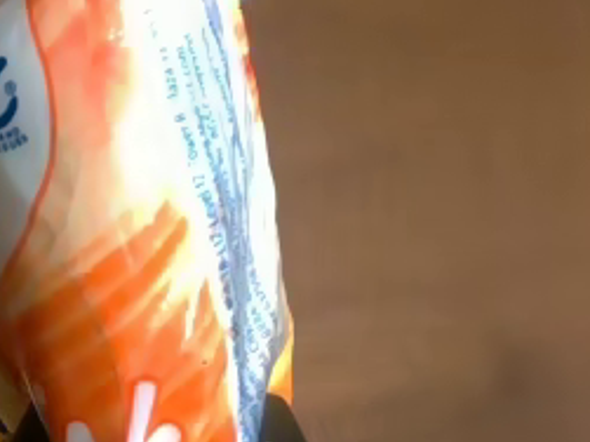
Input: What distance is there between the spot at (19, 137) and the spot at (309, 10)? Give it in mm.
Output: 512 millimetres
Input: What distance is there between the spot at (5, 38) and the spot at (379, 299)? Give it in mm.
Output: 498 millimetres
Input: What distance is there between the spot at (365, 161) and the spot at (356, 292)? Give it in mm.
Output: 94 millimetres
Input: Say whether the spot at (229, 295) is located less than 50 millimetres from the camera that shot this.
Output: nope
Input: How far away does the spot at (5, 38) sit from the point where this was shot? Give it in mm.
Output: Estimated at 66 millimetres.
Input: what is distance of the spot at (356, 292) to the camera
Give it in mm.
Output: The spot at (356, 292) sits about 543 millimetres away.
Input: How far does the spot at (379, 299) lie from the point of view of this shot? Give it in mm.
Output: About 552 millimetres from the camera.
